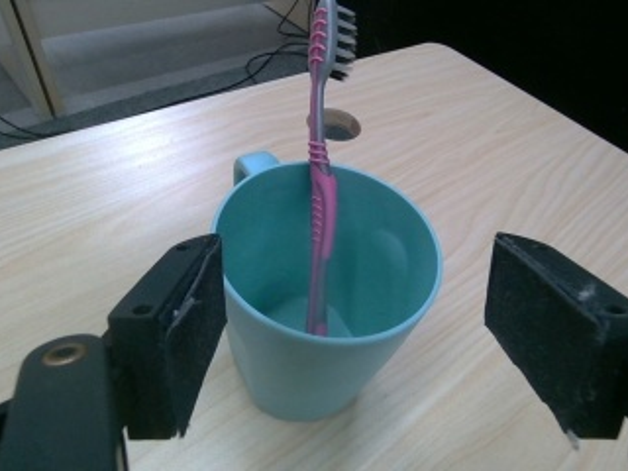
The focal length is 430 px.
Please tell me the depth of the point at 320,352 as seen from the camera. Roughly is fine.
Answer: 14 cm.
Which would the camera see as farther away: the point at 24,291 or the point at 597,328?
Answer: The point at 24,291.
Report the depth value at the point at 191,232. Roughly is fine.
Answer: 28 cm.
Let me check the distance from the point at 271,252 to the point at 320,352. Roughly is fine.
Answer: 8 cm.
Has the point at 313,354 got more than 20 cm of space between it and the camera? (yes/no)
Answer: No.
Distance between the point at 597,328 and the point at 24,291 please
Roughly is fine.
Answer: 27 cm.
